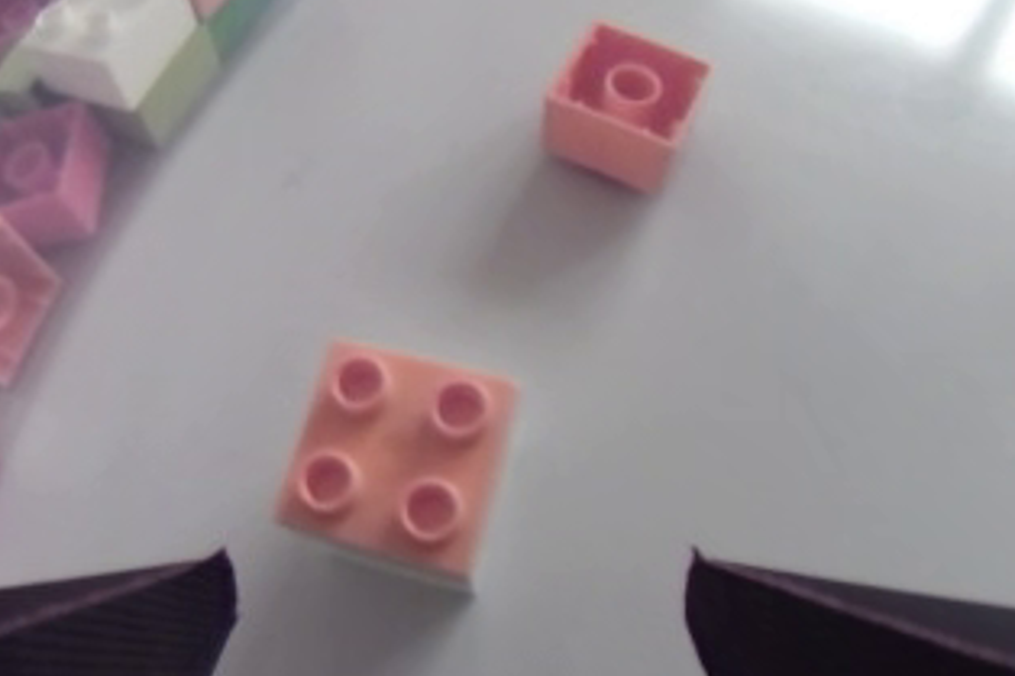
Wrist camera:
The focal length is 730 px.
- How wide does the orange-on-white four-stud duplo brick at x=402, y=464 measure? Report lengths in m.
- 0.031 m
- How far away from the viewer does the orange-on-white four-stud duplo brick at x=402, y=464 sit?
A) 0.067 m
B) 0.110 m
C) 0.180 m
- B)
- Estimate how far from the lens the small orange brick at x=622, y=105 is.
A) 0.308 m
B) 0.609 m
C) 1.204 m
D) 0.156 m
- D)
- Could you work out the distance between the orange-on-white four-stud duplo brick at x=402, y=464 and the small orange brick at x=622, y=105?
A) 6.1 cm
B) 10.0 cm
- B)
